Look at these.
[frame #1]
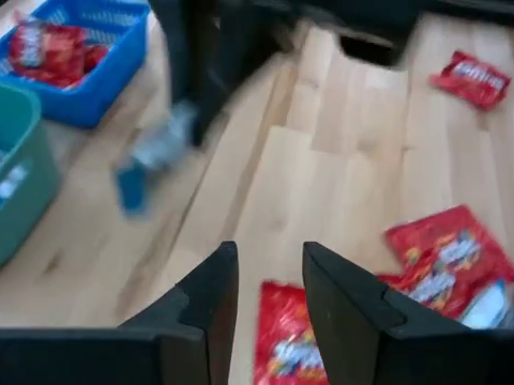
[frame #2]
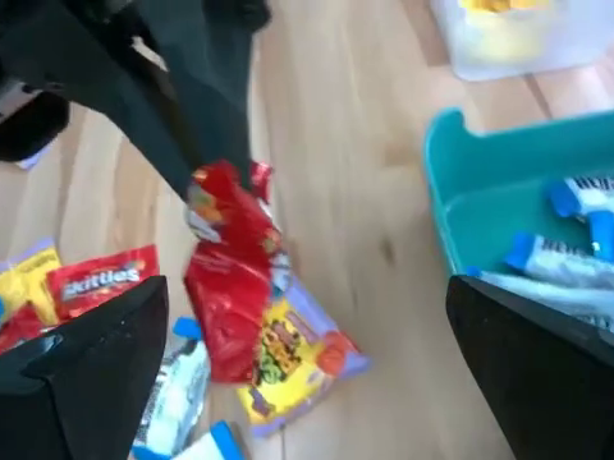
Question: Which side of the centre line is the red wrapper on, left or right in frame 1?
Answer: Right

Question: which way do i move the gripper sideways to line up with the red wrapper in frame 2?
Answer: Left

